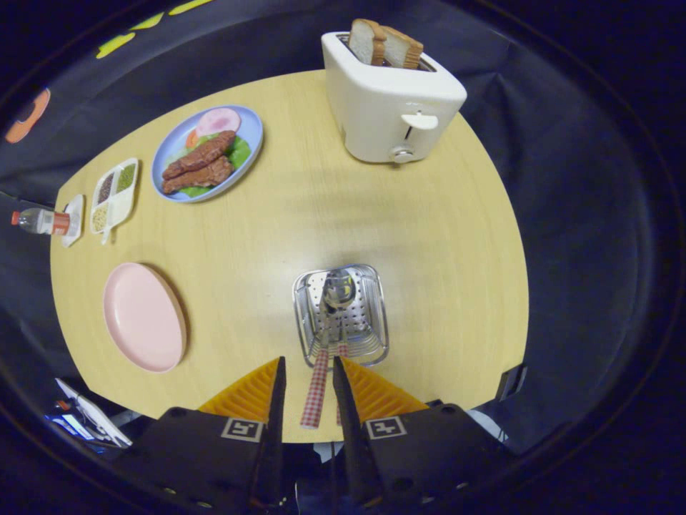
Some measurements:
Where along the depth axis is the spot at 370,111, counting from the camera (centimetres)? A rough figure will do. 17 centimetres
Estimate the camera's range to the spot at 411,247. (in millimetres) 301 millimetres
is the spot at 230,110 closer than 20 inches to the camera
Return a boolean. true
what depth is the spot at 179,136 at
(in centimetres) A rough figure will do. 27 centimetres
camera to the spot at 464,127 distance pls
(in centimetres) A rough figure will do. 33 centimetres
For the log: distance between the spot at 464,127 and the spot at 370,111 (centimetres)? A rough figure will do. 30 centimetres
